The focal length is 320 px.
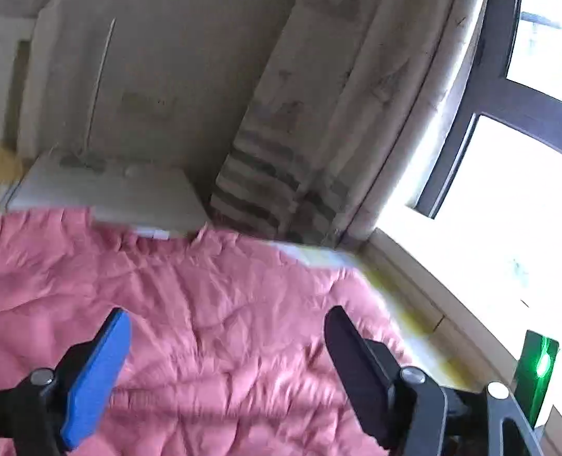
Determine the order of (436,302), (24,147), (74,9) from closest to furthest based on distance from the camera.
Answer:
(436,302), (74,9), (24,147)

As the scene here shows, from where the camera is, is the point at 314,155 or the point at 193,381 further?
the point at 314,155

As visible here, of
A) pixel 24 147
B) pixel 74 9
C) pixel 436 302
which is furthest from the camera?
pixel 24 147

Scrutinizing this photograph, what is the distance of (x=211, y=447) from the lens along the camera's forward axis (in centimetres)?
17.6

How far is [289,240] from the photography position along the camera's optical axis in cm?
89.0

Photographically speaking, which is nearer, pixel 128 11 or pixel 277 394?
pixel 277 394

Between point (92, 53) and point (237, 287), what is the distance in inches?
36.73

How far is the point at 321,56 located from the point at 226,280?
765 mm

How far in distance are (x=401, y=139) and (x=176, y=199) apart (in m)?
0.66

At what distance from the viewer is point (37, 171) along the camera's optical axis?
0.75 metres

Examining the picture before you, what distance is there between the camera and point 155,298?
28.0 cm

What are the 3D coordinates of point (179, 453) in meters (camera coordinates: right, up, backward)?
(-0.059, -0.146, -0.162)

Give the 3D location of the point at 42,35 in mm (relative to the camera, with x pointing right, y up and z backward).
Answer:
(-707, 621, -656)

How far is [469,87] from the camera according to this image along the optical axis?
0.95m

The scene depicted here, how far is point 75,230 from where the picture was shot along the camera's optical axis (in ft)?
1.01

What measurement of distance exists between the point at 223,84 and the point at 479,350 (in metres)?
1.08

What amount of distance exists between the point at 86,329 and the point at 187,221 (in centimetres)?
66.3

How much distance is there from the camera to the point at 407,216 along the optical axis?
3.149 ft

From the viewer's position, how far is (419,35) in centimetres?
60.4

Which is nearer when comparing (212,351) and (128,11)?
(212,351)

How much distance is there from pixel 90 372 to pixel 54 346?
17.9 centimetres

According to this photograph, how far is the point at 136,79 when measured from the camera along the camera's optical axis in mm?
903

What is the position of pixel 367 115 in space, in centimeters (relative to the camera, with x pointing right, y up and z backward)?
(21.1, 26.4, -71.2)
